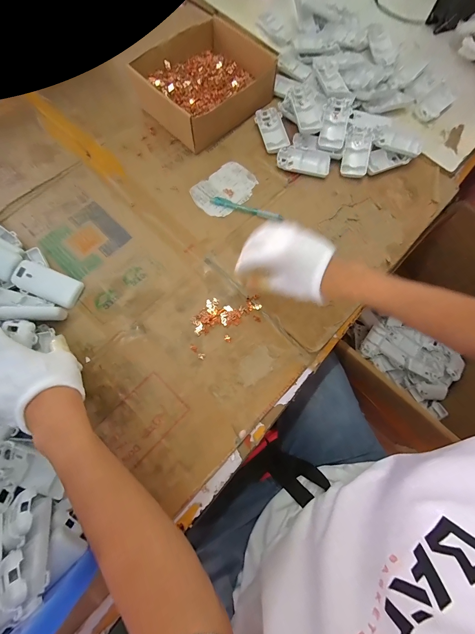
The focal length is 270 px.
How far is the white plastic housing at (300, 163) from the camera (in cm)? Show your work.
Edge pixels: (276, 156), (330, 166)
Real size parallel to the image plane ≈ 10.0 cm
Size in pixels = √((330 - 276)² + (166 - 156)²) = 55 px
Distance = focal length · real size / size in pixels = 270 · 10.0 / 55 = 49.1 cm
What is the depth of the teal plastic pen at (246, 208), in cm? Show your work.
Edge pixels: (210, 198), (283, 220)
Real size parallel to the image plane ≈ 13.3 cm
Size in pixels = √((283 - 210)² + (220 - 198)²) = 76 px
Distance = focal length · real size / size in pixels = 270 · 13.3 / 76 = 47.2 cm
